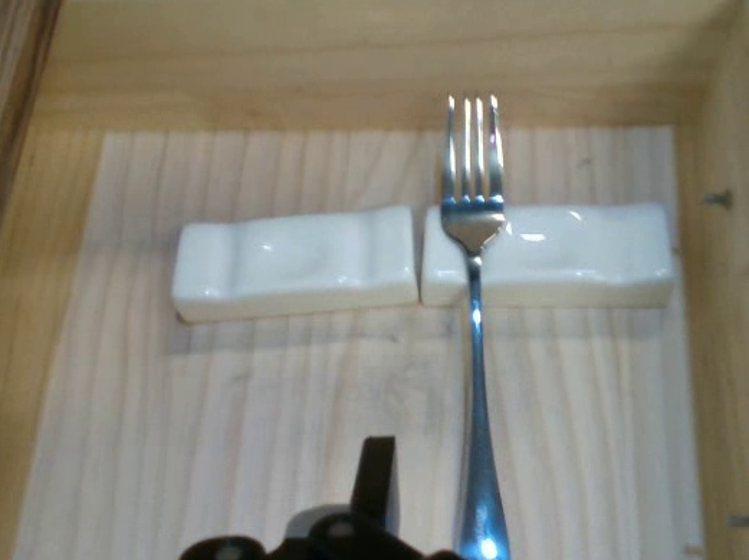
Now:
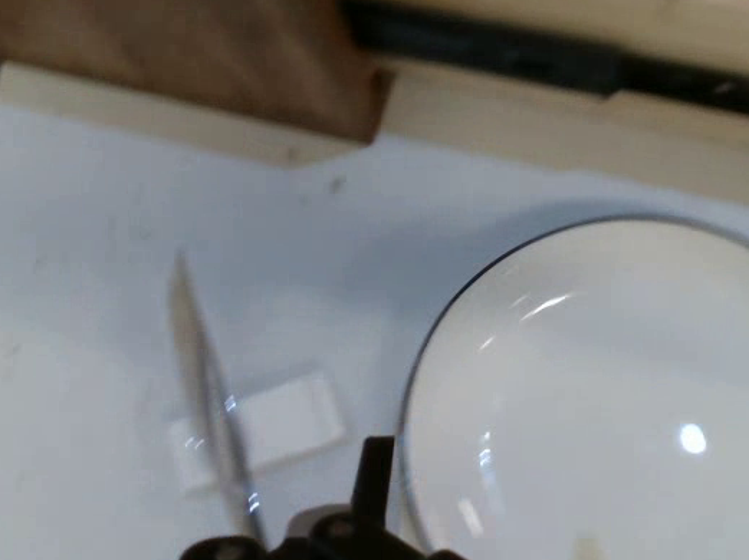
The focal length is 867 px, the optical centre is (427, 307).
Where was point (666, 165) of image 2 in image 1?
out of view
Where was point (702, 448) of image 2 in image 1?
out of view
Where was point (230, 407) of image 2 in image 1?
out of view
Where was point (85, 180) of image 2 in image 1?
out of view
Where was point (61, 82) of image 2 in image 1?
out of view
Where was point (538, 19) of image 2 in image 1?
out of view
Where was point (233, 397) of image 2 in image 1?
out of view
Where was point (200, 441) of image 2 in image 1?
out of view
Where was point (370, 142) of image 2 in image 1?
out of view
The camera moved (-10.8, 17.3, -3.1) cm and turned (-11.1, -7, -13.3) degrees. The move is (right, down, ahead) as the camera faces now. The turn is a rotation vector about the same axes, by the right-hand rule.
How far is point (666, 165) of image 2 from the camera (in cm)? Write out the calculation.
Match in image 1: out of view, so can't triangulate
Estimated depth ≈ 39.0 cm
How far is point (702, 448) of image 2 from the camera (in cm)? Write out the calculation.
Match in image 1: out of view, so can't triangulate
Estimated depth ≈ 35.3 cm
